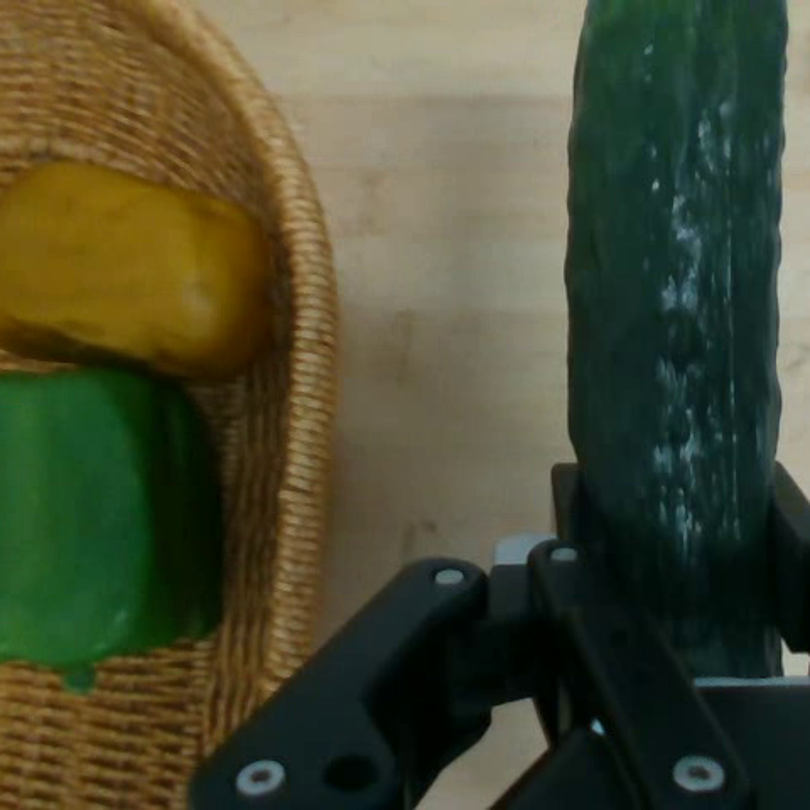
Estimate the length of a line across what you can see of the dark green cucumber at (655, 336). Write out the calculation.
True span ≈ 3.4 cm
Endpoints: (570, 335), (777, 338)
Span in the image = √((777 − 570)² + (338 − 335)²) = 207 px
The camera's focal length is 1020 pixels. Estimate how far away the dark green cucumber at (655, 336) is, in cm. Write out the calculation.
Distance = focal length × true span ÷ span in the image = 1020 × 3.4 ÷ 207 = 16.8 cm
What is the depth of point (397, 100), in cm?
33.6
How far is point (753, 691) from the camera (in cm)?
11.6
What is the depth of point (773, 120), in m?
0.162
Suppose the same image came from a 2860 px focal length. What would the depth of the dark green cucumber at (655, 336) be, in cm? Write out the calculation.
Distance = focal length × true span ÷ span in the image = 2860 × 3.4 ÷ 207 = 47.0 cm
